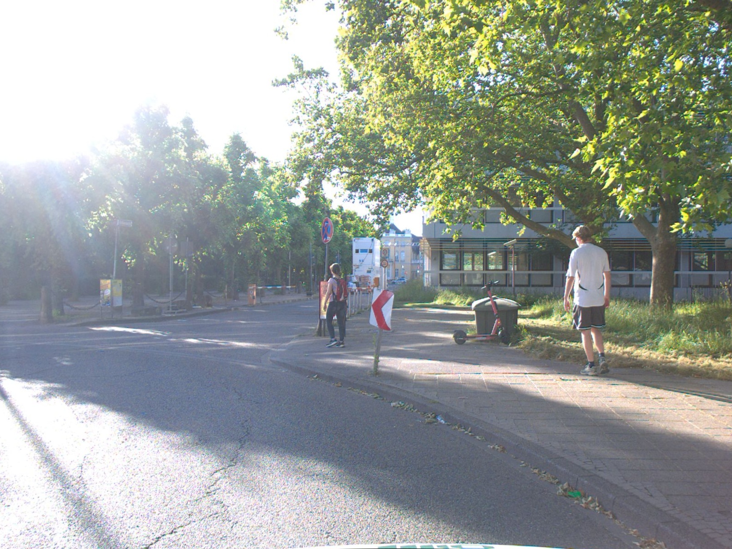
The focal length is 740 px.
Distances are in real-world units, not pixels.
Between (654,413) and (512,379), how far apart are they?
8.14ft

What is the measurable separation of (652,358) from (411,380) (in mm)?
4227

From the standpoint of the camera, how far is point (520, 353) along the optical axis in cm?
1281

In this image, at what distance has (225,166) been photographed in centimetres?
4093

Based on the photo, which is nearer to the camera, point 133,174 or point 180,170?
point 133,174

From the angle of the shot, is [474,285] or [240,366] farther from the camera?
[474,285]

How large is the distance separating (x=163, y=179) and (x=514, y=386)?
26.0 m

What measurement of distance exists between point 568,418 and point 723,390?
2.78 metres

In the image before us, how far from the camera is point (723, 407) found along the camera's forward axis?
754 cm

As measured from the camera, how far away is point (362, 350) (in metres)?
14.1

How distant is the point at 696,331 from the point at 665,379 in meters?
4.70

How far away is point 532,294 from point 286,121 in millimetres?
15910

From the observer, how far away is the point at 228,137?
47.2m

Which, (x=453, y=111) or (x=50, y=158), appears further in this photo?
(x=453, y=111)

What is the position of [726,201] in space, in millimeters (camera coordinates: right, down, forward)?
(3479, -675, 6989)

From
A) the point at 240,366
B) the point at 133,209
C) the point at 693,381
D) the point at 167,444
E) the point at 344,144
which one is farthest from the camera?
the point at 133,209

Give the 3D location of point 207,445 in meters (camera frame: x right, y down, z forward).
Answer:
(-1.41, 1.46, 6.66)

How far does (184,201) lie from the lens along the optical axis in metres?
34.6

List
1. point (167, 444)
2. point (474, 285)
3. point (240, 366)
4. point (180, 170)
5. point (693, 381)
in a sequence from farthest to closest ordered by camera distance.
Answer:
point (474, 285)
point (180, 170)
point (240, 366)
point (693, 381)
point (167, 444)

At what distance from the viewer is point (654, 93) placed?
934 centimetres

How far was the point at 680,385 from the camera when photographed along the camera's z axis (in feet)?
29.2

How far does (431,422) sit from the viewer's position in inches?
292

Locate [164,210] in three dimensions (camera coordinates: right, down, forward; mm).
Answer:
(-9140, -2769, 33900)
